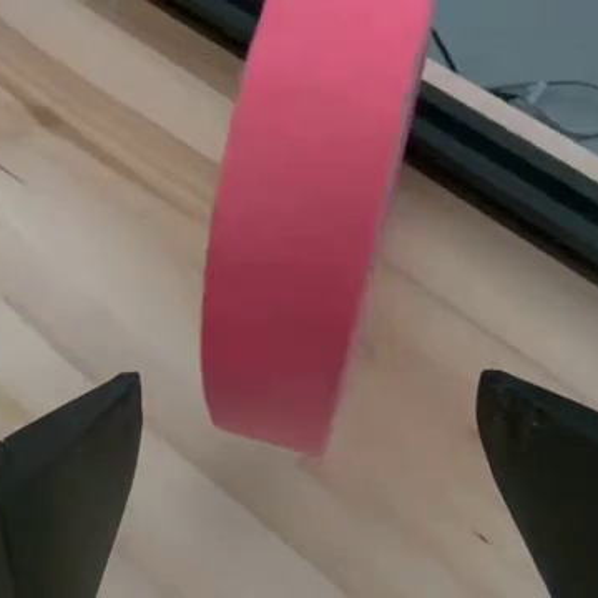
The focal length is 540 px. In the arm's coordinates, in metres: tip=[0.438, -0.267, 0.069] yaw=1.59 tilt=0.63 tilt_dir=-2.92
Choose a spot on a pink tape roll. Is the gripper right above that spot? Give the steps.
Pink tape roll: pixel (308, 216)
Where the gripper would land: (314, 394)
Offset right in the image ≈ 0.001 m
Offset up in the image ≈ 0.022 m
Image right, in the arm's axes = (cos(yaw), sin(yaw)) = (cos(1.59), sin(1.59)) = (-0.019, 1.000)
Image up, in the arm's axes = (-sin(yaw), cos(yaw)) = (-1.000, -0.019)
Move = offset right × image right + offset up × image up = 0.001 × (-0.019, 1.000) + 0.022 × (-1.000, -0.019) = (-0.022, 0.001) m
Target = tip + move = (0.438, -0.267) + (-0.022, 0.001) = (0.416, -0.266) m
Distance to move = √((-0.022)² + 0.001²) = 0.022 m
Lined up (within 0.02 m)? 0.022 ≥ 0.02, so no
